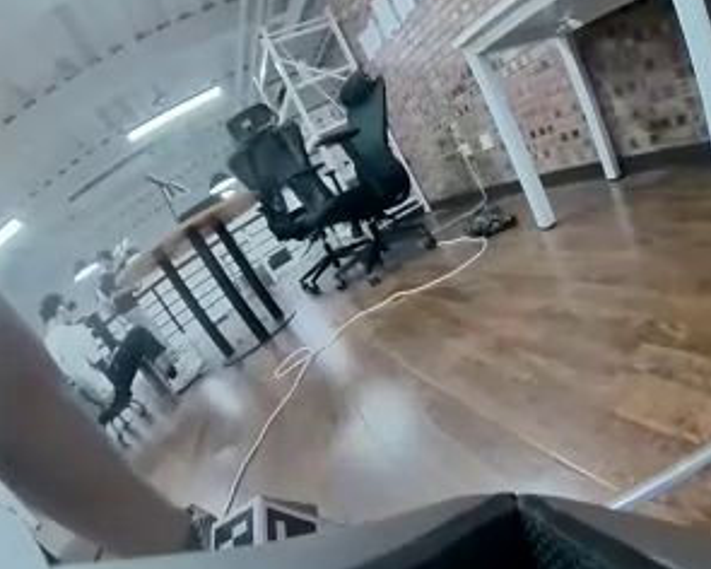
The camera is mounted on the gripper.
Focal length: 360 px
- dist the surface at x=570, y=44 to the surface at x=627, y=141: 47.8 cm
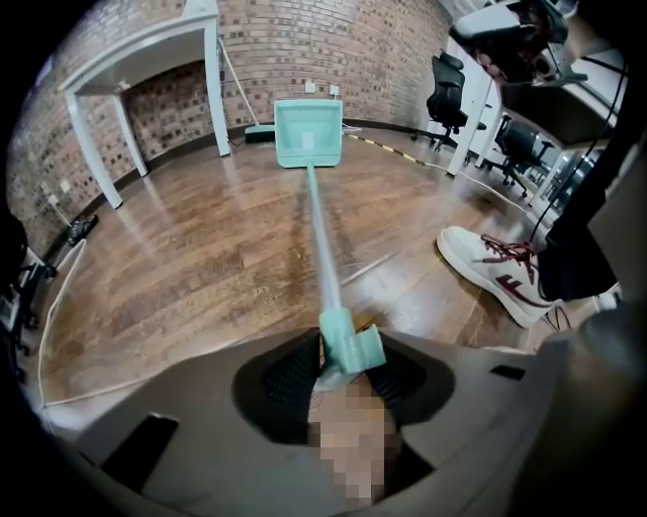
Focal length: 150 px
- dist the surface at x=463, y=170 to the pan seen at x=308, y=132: 109.8 cm
